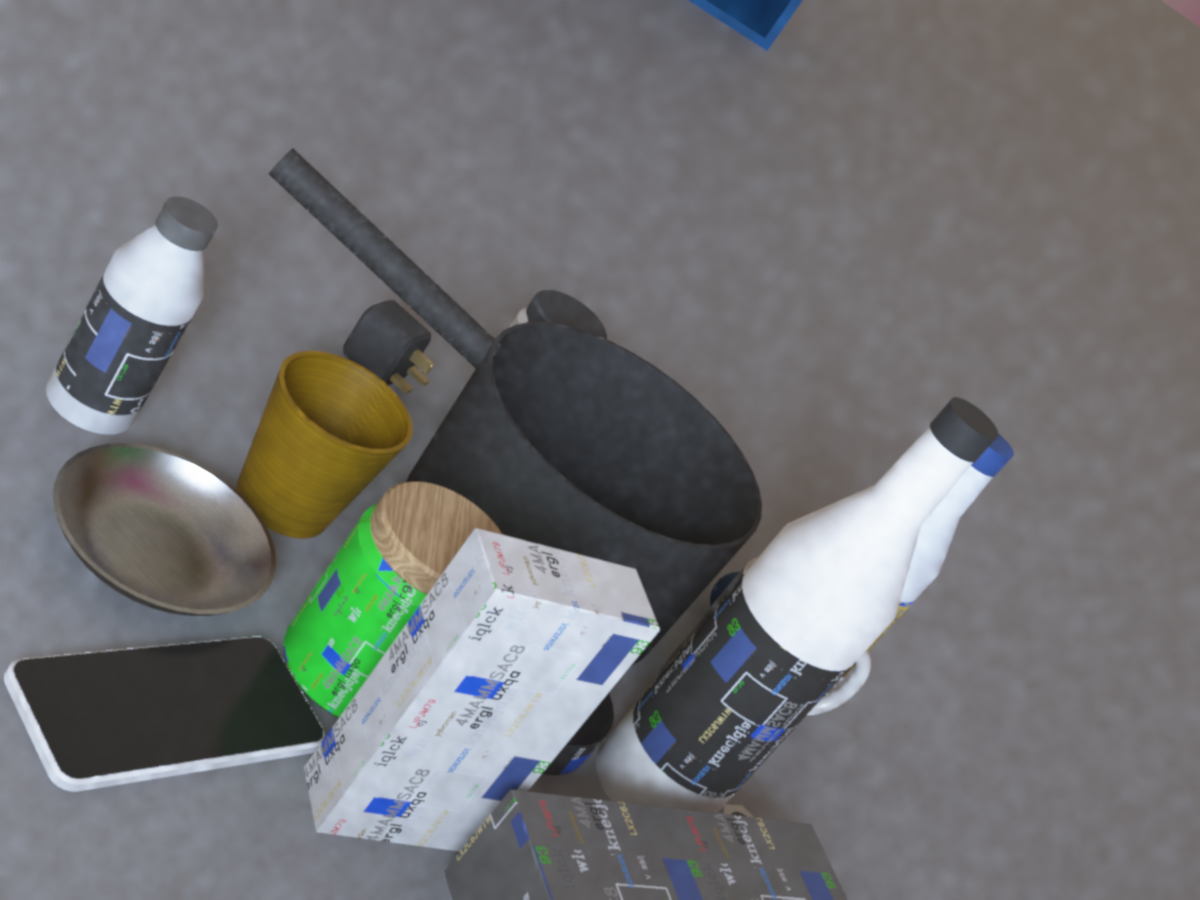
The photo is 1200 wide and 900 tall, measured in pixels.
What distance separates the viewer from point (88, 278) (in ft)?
3.522

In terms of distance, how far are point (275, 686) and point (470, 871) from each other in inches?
5.49

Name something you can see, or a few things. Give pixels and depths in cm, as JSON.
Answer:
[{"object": "box", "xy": [478, 692], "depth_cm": 79.6}, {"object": "charger", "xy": [390, 345], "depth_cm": 114.5}]

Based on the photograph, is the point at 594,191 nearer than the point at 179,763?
No

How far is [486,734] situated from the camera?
0.819m

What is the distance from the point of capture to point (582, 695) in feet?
2.686

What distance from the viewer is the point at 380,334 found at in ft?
3.762

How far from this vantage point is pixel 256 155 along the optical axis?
4.316 feet

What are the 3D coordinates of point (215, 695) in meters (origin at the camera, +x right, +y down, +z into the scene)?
(-0.191, 0.122, 0.854)

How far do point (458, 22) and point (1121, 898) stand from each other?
107.4cm

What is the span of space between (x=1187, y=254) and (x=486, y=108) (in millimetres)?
1625

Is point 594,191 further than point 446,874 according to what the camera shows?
Yes

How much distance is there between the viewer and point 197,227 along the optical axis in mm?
912

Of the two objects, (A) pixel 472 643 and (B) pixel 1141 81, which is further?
(B) pixel 1141 81

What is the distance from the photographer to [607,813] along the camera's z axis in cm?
85.5

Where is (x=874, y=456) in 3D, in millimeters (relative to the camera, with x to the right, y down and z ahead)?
(245, 6, 1536)

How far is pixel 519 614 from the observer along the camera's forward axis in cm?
76.7

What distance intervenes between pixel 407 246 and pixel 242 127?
0.517ft
